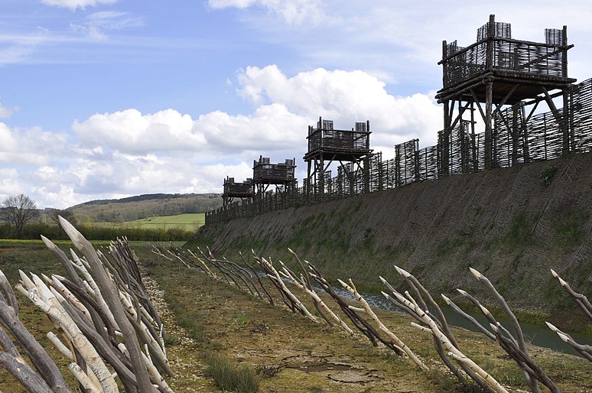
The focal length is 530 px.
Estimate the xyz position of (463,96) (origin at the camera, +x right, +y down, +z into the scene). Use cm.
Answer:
(716, -424, 2245)

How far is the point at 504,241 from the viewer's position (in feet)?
49.3

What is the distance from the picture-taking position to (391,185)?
2732cm

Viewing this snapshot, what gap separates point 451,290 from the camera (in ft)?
48.8

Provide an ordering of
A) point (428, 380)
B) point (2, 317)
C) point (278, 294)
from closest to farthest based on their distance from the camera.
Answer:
point (2, 317), point (428, 380), point (278, 294)

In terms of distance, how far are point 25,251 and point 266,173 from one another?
2043 cm

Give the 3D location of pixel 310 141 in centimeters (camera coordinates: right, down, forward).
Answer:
(99, -370, 3629)

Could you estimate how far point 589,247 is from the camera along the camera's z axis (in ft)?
39.4

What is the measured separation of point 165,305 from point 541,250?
10149 mm

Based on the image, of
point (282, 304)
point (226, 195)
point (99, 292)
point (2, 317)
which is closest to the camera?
point (2, 317)

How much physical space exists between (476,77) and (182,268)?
1823 centimetres

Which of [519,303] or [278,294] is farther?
[278,294]

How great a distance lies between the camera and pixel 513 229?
593 inches

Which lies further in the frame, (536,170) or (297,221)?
(297,221)

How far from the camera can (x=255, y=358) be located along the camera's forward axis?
8.28m

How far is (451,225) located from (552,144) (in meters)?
4.15

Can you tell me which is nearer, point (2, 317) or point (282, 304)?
point (2, 317)

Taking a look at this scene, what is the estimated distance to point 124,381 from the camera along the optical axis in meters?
2.86

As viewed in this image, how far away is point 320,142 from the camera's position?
3444cm

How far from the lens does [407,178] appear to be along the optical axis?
2597 cm

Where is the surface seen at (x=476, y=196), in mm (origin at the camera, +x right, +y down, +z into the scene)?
(6294, -12, 18296)

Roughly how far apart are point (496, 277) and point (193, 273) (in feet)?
52.2

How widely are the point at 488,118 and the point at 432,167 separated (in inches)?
179
